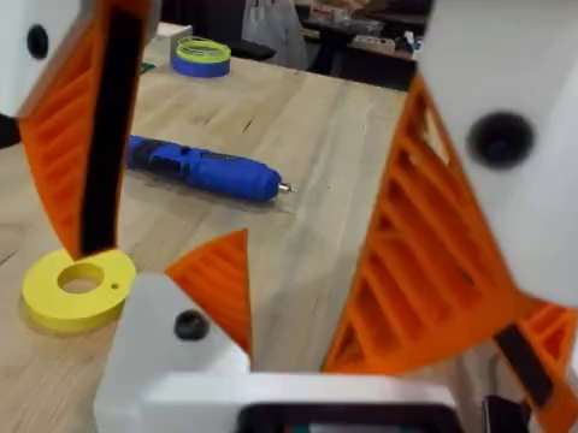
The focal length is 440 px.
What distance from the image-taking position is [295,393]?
0.274 ft

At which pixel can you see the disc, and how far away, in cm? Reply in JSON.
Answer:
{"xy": [80, 286], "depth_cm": 35.7}

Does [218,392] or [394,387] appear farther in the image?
[394,387]

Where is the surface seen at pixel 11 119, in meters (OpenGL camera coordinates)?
(-0.344, 0.120, -0.515)

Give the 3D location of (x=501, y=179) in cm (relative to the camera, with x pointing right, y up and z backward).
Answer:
(4.7, 0.8, -10.3)

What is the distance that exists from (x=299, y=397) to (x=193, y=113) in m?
0.658

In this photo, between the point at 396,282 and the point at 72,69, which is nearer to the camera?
the point at 396,282

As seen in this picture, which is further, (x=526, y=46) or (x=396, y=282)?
(x=396, y=282)

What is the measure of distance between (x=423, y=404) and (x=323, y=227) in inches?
15.64

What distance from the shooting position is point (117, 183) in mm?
174

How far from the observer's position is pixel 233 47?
1413 millimetres

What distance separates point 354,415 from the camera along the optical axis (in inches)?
3.32

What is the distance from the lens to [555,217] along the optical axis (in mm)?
99

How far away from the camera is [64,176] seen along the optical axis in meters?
0.166

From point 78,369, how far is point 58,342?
3.1 centimetres

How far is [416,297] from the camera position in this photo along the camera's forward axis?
0.418 ft

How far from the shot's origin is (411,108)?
11.7 cm

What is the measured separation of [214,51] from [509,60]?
2.813 ft
